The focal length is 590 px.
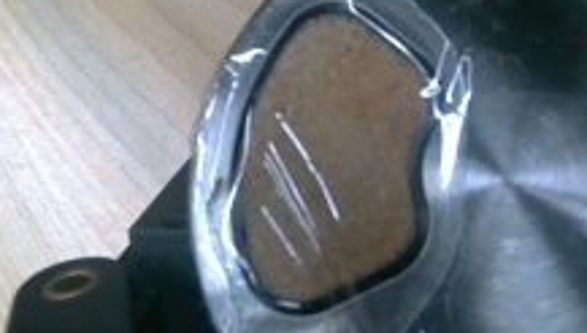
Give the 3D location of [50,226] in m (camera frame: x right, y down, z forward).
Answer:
(-0.069, 0.017, 0.187)

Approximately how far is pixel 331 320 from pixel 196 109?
0.420 ft

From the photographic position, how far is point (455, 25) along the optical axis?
7.2 centimetres

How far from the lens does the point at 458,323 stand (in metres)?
0.068

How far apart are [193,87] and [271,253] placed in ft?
0.410

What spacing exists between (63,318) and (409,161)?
0.139ft

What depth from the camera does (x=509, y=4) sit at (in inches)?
2.80

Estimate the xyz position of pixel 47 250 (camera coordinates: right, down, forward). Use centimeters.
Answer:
(-6.9, 2.3, 18.6)

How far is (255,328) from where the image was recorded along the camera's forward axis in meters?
0.072

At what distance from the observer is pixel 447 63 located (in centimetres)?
7.2

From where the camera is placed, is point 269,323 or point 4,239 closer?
point 269,323

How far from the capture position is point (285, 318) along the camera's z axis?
0.234ft

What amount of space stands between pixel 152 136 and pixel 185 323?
0.382ft

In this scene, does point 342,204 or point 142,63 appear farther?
point 142,63

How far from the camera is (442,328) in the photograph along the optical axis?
2.66 inches

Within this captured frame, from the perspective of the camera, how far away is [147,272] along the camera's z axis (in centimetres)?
8.0

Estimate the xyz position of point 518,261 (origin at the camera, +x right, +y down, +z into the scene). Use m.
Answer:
(0.027, 0.011, 0.068)

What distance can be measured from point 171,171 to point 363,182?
4.78 inches

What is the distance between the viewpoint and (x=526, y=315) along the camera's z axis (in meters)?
0.066

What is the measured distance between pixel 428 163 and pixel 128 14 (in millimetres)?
152

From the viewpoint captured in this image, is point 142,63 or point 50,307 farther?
point 142,63
